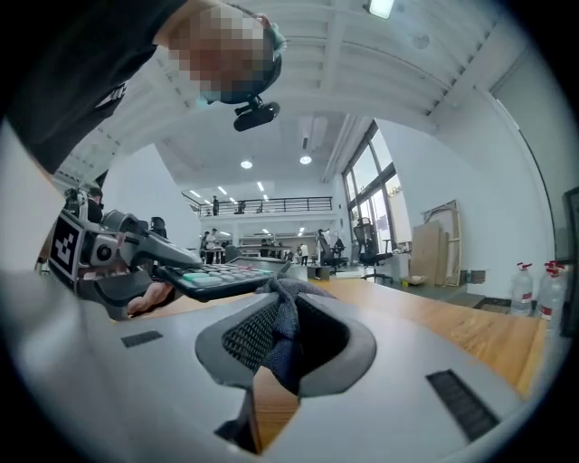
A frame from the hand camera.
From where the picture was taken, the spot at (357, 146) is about 4.43 m away.
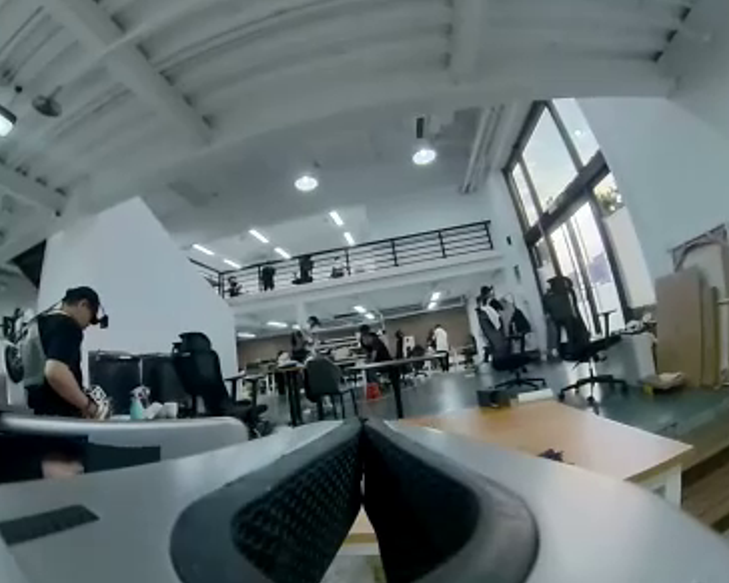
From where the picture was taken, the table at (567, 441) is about 0.74 m away.
